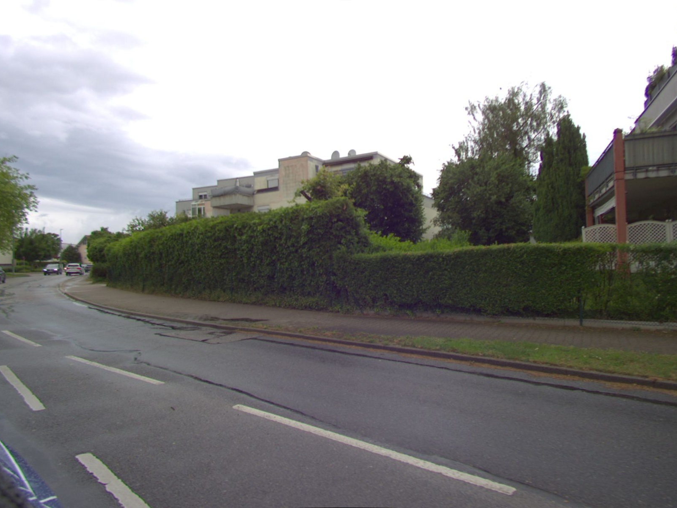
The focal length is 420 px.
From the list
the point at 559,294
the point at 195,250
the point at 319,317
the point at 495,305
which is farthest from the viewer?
the point at 195,250

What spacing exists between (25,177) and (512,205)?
68.6 m

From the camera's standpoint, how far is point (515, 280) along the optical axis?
934cm

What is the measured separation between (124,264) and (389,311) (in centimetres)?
1998

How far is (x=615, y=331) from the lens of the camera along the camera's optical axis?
8.06 meters

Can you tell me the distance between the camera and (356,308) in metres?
11.5

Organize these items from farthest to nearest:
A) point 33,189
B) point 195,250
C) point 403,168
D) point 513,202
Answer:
point 33,189 → point 513,202 → point 403,168 → point 195,250

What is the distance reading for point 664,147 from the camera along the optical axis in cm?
1078

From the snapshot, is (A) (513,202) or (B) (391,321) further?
(A) (513,202)

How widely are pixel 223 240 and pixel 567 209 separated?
44.5ft

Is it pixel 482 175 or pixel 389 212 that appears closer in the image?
pixel 389 212

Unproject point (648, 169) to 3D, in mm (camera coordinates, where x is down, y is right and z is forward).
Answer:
(-2175, 8147, 10920)

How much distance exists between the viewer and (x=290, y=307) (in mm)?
13067

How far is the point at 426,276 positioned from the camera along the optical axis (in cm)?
1042

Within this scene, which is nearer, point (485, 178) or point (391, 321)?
point (391, 321)

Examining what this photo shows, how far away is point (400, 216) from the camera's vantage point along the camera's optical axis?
2257 cm

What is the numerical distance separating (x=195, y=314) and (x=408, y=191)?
39.9ft

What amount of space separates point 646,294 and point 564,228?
950 cm

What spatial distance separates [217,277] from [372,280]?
7.63 metres

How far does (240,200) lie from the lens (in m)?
32.8

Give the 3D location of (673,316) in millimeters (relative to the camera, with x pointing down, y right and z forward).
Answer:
(1176, 6463, 8001)

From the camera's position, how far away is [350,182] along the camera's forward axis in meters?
21.1

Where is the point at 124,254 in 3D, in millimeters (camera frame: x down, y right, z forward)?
(10, -12291, 24560)
